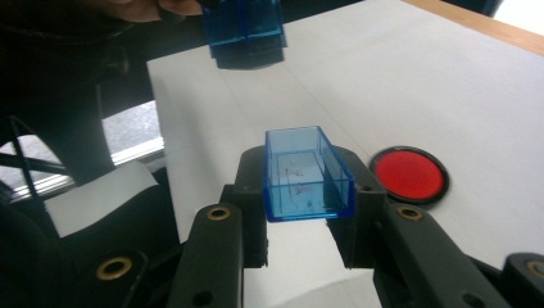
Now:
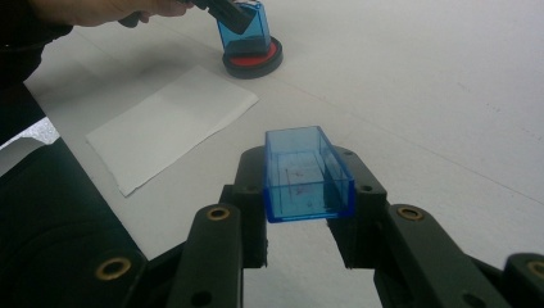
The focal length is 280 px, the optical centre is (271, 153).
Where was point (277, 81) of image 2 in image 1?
hidden
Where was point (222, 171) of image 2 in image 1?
out of view
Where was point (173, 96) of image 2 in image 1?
hidden
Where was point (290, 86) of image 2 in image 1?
hidden
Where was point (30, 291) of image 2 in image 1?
out of view
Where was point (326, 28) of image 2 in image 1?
[515, 166]
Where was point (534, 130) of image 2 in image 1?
out of view
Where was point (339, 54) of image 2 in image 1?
[535, 222]
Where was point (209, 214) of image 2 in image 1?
on the gripper
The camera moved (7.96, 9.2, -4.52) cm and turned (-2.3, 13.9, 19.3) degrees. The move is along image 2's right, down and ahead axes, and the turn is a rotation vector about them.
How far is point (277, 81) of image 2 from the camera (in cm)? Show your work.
In image 1: hidden, so can't triangulate
Estimated depth ≈ 29.6 cm
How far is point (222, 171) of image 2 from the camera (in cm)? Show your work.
In image 1: out of view, so can't triangulate
Estimated depth ≈ 23.5 cm
